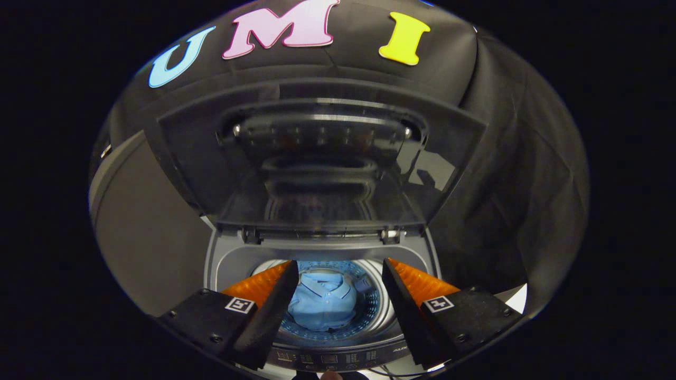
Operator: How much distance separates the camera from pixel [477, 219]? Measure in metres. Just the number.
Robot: 0.556
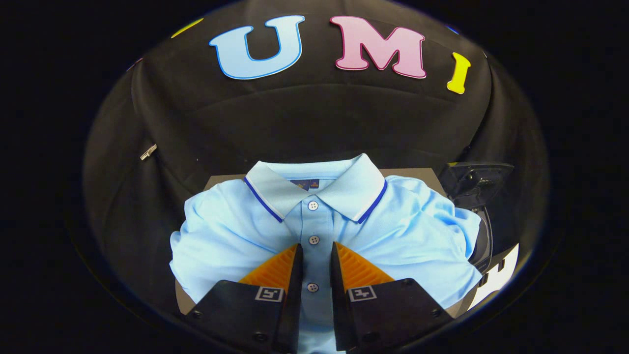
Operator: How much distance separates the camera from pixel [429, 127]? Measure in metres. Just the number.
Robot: 0.604
